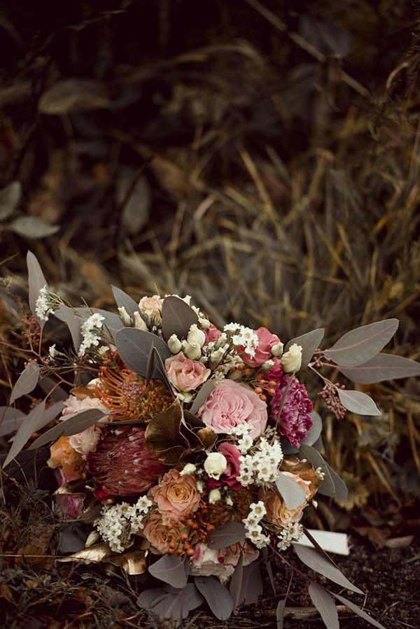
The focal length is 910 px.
Prompt: For a 5.3 centimeters opening, is the orange berry cluster at (189,532) narrow enough?
Response: Yep

Prompt: what length is the small white blossom cluster at (122,523)
Use centimetres. A rough figure will do. Number only.
Response: 6

Prompt: Quick check: width of the pink rose at (234,408), in centimetres? A rough figure will do. Number only.
Response: 7

